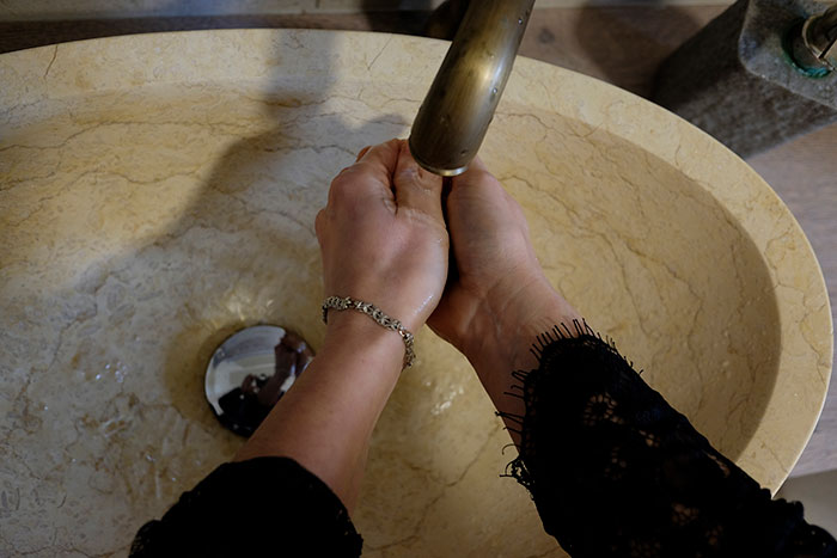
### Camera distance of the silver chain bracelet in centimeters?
54.6 cm from the camera.

